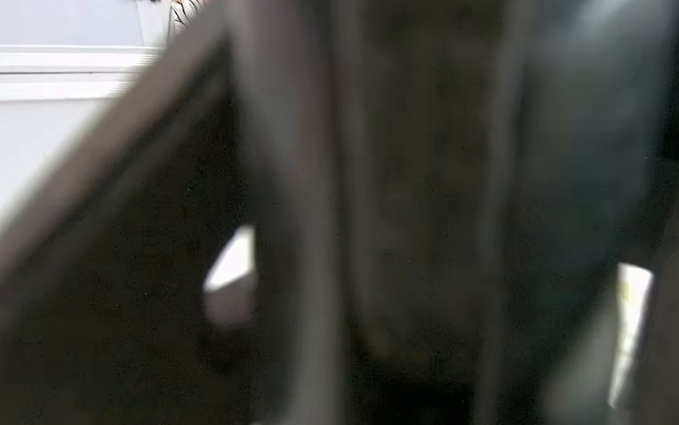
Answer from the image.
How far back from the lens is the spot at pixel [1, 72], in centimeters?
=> approx. 22 centimeters
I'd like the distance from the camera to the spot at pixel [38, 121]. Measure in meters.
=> approx. 0.23 meters
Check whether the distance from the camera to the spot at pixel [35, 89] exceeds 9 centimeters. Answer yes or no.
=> yes
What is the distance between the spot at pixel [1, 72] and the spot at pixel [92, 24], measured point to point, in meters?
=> approx. 0.04 meters
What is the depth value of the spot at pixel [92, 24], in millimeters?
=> approx. 222 millimeters
